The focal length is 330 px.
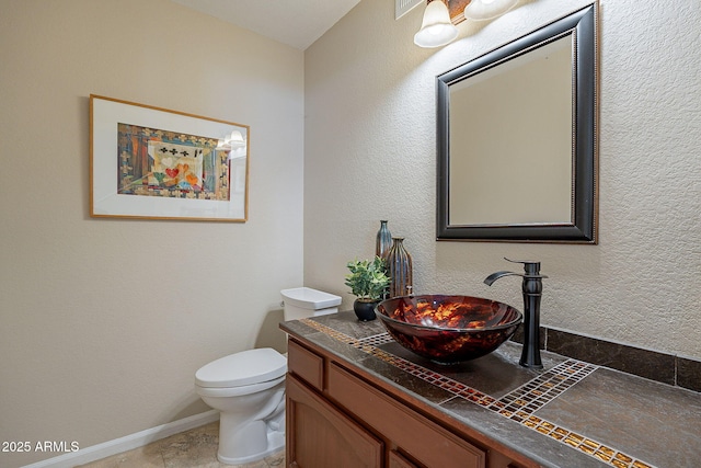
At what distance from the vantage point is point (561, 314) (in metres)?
1.10

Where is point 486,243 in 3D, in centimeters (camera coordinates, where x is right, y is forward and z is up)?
(54, 132, -4)

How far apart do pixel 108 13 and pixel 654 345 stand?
2.76 metres

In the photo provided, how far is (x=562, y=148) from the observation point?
109 centimetres

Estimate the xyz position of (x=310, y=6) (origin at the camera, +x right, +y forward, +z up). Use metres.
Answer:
(-0.24, 1.99, 1.36)

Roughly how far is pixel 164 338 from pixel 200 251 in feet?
1.79

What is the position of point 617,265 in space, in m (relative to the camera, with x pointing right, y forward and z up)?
(0.78, 0.98, -0.09)

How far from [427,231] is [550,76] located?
2.44ft

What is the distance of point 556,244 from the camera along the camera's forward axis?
1109mm

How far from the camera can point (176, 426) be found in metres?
1.99

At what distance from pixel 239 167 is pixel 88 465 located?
5.96 feet

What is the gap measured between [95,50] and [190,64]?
1.52 feet

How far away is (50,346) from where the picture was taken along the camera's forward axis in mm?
1674

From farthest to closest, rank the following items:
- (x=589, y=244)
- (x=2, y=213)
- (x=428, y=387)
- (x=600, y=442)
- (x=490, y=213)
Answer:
(x=2, y=213) > (x=490, y=213) > (x=589, y=244) > (x=428, y=387) > (x=600, y=442)

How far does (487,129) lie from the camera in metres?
1.31

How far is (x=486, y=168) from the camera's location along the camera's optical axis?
4.32 feet

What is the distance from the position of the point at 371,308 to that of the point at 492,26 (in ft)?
4.03

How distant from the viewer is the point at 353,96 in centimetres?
201

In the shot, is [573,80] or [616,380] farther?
[573,80]

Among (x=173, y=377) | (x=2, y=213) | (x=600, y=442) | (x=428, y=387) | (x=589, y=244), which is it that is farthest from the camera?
(x=173, y=377)

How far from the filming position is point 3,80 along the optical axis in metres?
1.56

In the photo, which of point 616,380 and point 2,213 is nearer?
point 616,380

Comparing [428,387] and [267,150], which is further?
[267,150]
